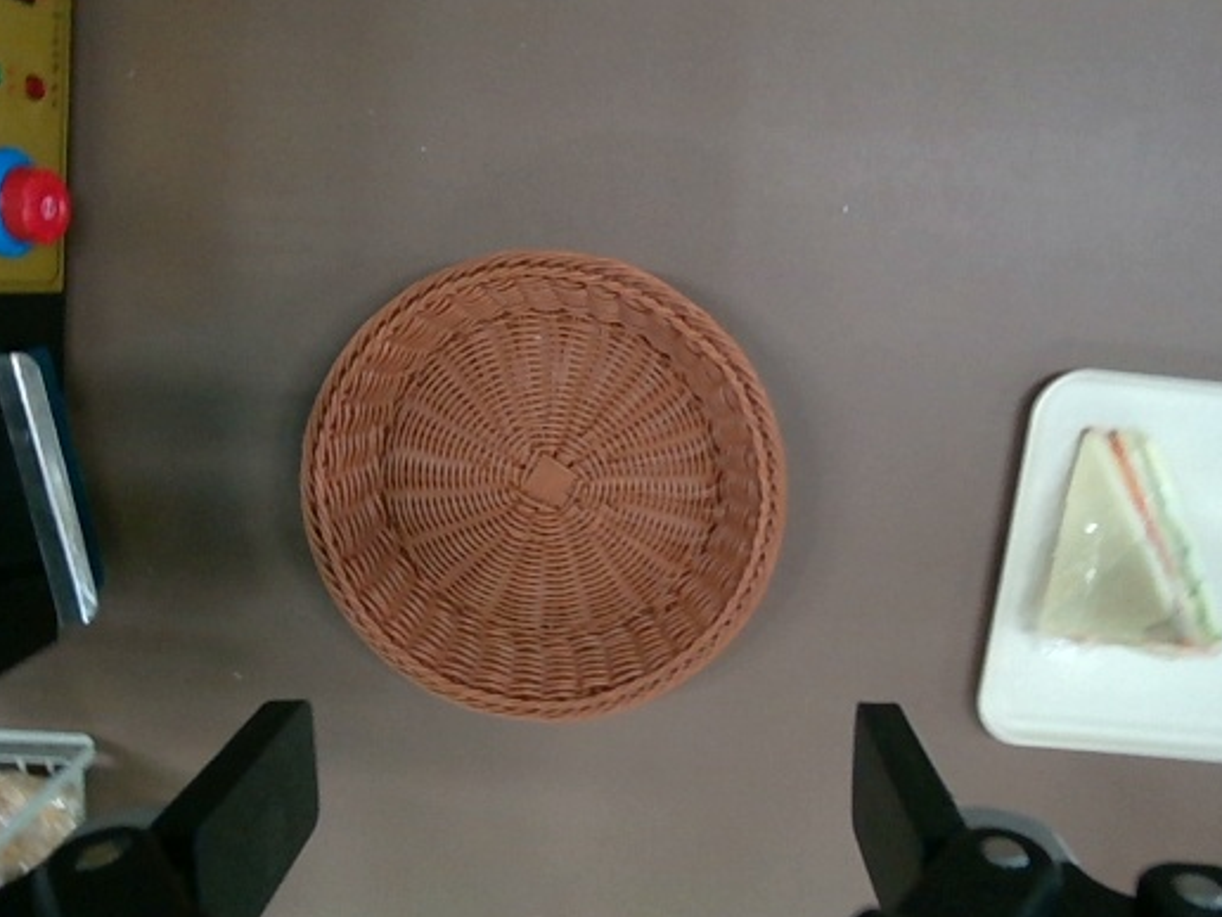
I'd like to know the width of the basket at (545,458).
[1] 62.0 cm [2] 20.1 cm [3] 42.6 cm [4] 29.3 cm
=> [4]
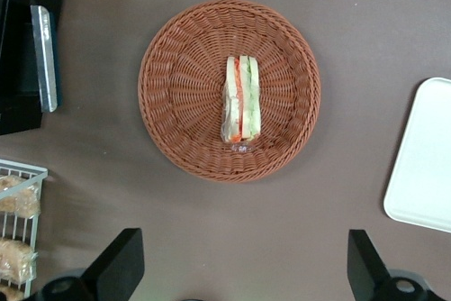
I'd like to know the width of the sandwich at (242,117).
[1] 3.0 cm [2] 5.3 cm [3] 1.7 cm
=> [2]
